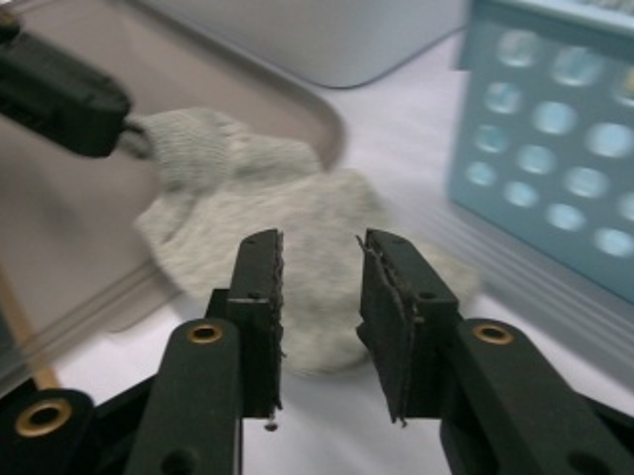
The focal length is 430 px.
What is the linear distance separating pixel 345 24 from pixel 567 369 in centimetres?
16.4

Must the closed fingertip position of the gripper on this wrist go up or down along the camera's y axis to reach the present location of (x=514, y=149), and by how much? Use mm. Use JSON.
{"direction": "up", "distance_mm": 34}

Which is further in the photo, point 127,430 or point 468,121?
point 468,121

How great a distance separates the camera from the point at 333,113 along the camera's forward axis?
212mm

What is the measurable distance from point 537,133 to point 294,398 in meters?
0.106

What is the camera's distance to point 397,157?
0.196m

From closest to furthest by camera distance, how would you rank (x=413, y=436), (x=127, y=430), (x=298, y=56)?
(x=127, y=430), (x=413, y=436), (x=298, y=56)

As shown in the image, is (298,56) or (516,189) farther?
(298,56)

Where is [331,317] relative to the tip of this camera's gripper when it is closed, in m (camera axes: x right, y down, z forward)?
(0.004, 0.017, 0.016)

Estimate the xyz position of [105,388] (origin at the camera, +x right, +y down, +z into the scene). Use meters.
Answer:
(-0.067, 0.048, 0.131)

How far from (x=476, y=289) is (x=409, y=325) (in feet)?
0.278

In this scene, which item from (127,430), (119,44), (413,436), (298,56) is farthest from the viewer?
(119,44)

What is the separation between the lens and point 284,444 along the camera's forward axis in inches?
4.77

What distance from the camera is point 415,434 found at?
12.2 centimetres

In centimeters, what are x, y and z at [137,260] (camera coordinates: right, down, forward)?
(-7.0, 0.9, 16.3)

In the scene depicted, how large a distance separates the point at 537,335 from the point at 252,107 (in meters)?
0.165

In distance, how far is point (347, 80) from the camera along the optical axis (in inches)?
8.88

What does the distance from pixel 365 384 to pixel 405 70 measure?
179 mm

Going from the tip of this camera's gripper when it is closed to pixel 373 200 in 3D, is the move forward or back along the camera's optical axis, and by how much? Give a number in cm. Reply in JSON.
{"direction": "forward", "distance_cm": 5.7}

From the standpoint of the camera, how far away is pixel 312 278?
14.0 centimetres

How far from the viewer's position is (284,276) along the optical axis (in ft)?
0.458

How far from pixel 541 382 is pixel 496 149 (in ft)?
0.335

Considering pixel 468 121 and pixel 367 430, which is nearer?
pixel 367 430

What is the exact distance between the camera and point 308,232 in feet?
0.515

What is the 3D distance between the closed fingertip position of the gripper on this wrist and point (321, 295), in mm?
23

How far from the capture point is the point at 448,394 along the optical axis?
0.073 metres

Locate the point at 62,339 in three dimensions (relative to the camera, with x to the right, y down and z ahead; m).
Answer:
(-0.088, 0.035, 0.142)
